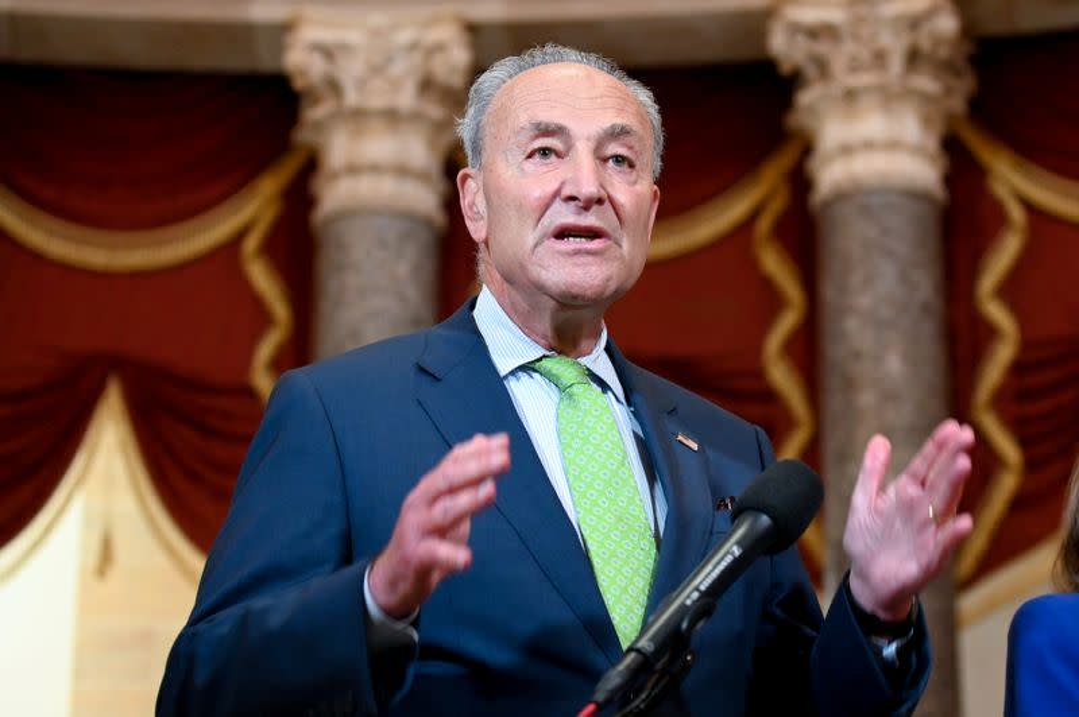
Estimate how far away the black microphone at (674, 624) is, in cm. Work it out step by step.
Opposite edges: (810, 468), (596, 716)
True size across the view ≈ 34.5 cm
Size in the image = sqrt((810 - 596)^2 + (716 - 468)^2) = 328 px
Focal length ≈ 3520 px
Distance from the camera = focal length * true size / size in the image = 3520 * 34.5 / 328 = 370.2 cm
